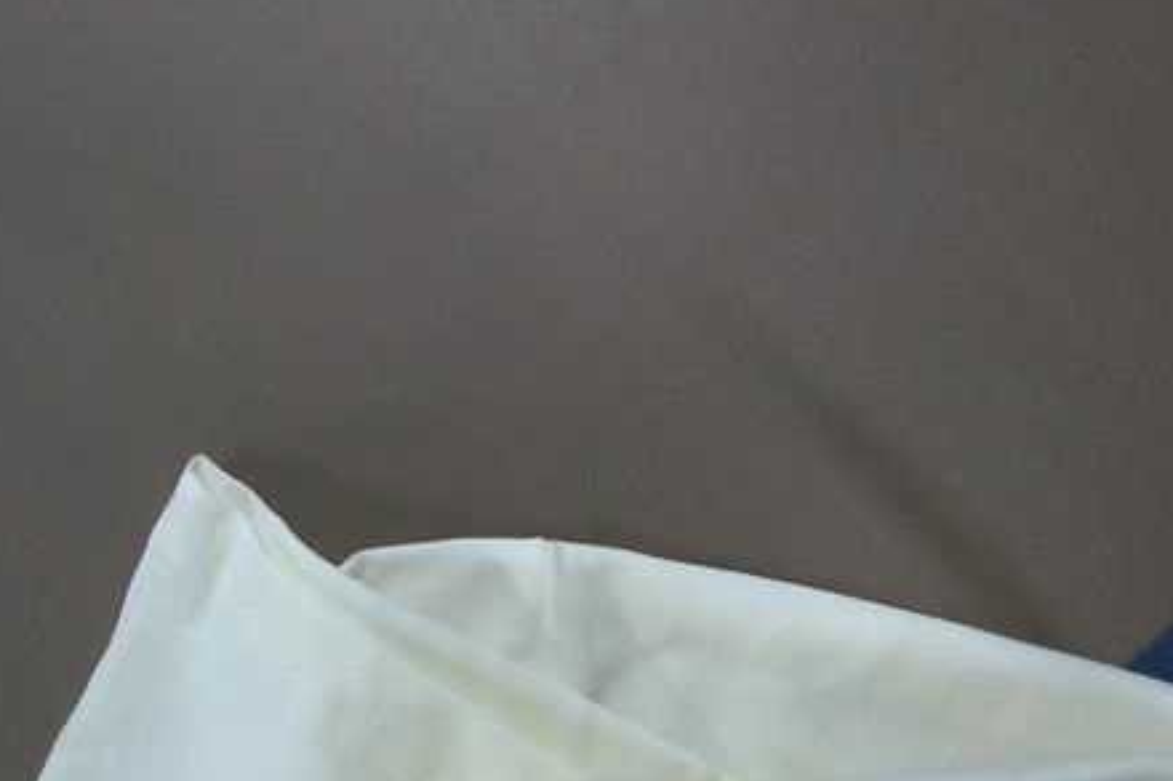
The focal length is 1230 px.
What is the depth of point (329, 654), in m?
0.231
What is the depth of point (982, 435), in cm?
21.9
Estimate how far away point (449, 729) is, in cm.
22.5
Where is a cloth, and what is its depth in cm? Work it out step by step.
Pixel: (305, 731)
Opposite edges: (89, 686), (1171, 686)
Apparent size = 1171 − 89 = 1082 px
Physical size ≈ 19.4 cm
Depth = focal length × physical size ÷ apparent size = 1230 × 19.4 ÷ 1082 = 22.1 cm
